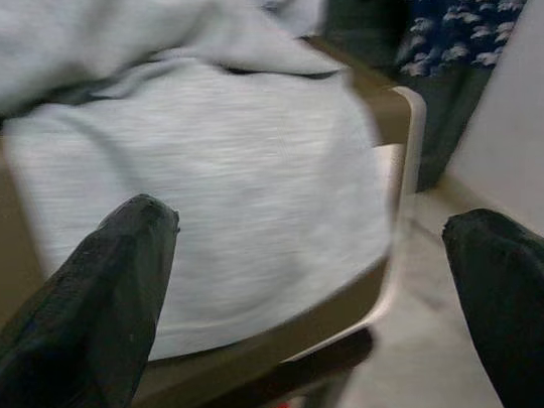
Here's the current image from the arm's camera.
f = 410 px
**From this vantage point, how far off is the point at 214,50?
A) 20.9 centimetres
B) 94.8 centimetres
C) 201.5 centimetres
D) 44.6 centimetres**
A) 20.9 centimetres

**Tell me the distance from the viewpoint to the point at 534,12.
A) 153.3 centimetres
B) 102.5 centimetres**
B) 102.5 centimetres

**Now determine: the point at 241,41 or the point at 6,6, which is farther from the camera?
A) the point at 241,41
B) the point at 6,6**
A) the point at 241,41

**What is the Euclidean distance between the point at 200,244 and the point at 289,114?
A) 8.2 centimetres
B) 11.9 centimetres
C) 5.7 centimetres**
A) 8.2 centimetres

